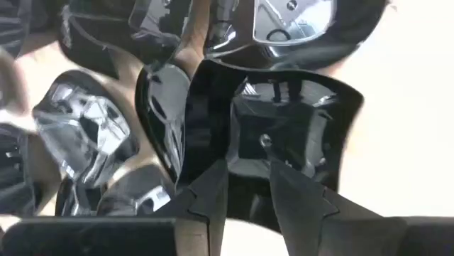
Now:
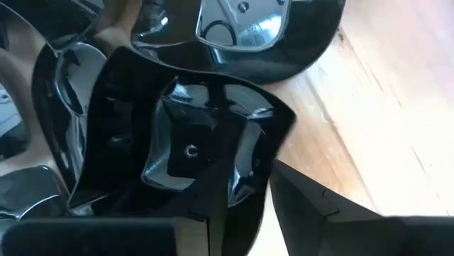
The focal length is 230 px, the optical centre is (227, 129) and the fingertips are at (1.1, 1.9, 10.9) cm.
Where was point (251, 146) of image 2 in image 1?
[320, 132]
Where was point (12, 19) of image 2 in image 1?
[117, 56]
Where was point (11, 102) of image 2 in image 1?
[123, 119]
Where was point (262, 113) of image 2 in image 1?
[327, 100]
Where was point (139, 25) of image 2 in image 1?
[209, 42]
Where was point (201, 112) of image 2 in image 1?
[269, 105]
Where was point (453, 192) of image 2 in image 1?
out of view
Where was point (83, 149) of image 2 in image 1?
[178, 151]
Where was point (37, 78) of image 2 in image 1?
[139, 97]
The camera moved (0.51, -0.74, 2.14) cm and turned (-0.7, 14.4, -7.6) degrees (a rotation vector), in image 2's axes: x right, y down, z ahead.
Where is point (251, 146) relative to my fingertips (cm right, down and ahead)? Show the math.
In image 1: (320, 132)
Lens distortion: small
Corrected for the turn = (320, 132) rotated by (0.7, -14.4, 7.6) degrees = (257, 137)
Disparity in y = 137 - 146 = -9 px, too small to triangulate
Depth by eye ≈ 13.2 cm
Right of the camera = (x - centre x) · depth / focal length = (251 - 227) · 13.2 / 230 = 1.4 cm
Down from the camera = (y - centre y) · depth / focal length = (146 - 129) · 13.2 / 230 = 1.0 cm
Offset = (right, down, depth) - fingertips = (1.4, 1.0, 13.2) - (1.1, 1.9, 10.9) = (0.3, -0.9, 2.3) cm
Between the fingers? no
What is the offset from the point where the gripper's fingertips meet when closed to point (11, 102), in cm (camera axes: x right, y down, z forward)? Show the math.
In image 1: (123, 119)
Lens distortion: small
Corrected for the turn = (123, 119) rotated by (0.7, -14.4, 7.6) degrees = (46, 94)
Disparity in x = 46 - 11 = 35 px
Pixels from centre = 46 - 227 = -181 px
Depth = (focal length · move right - pixels from centre · move ahead) / disparity = (230 · 0.51 - (-181) · 2.14) / 35 = (117.3 - (-387.34)) / 35 = 504.64 / 35 = 14.4 cm
Right of the camera ≈ -13.7 cm
Down from the camera ≈ -1.7 cm
Offset = (right, down, depth) - fingertips = (-13.7, -1.7, 14.4) - (1.1, 1.9, 10.9) = (-14.8, -3.6, 3.5) cm
Between the fingers? no
